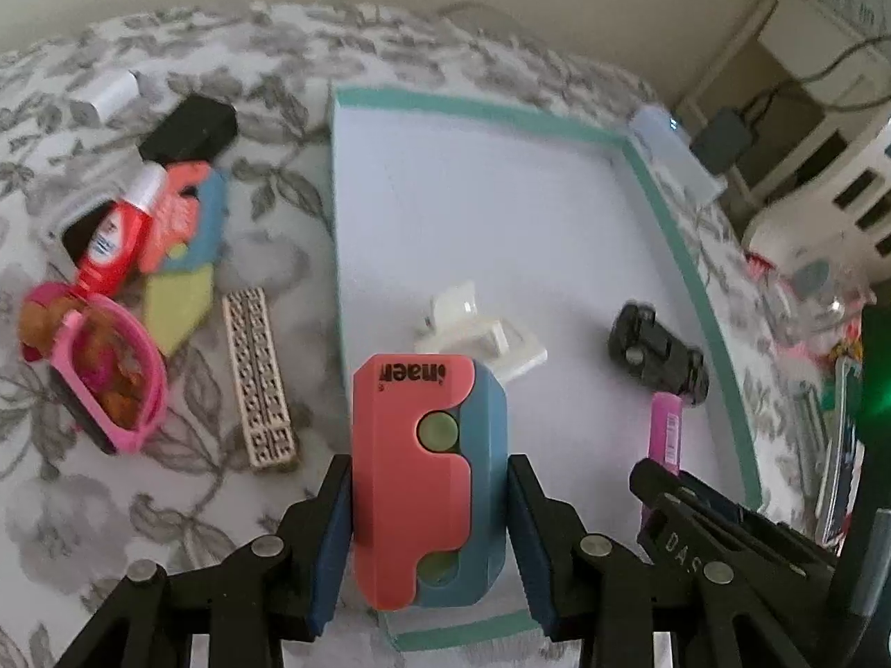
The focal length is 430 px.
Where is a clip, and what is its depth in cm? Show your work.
Position in the image: (476, 332)
Edge pixels: (430, 313), (546, 355)
Apparent span = √((546 - 430)² + (355 - 313)²) = 123 px
Physical span ≈ 5.3 cm
Depth = focal length × physical span / apparent span = 430 × 5.3 / 123 = 18.5 cm
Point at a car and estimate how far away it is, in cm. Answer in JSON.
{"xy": [656, 353], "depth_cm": 20.4}
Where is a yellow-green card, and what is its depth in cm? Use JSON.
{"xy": [177, 296], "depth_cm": 17.0}
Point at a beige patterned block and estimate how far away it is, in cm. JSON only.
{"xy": [258, 366], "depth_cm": 16.9}
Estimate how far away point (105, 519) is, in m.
0.137
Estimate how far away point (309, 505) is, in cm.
9.2
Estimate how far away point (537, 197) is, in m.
0.258
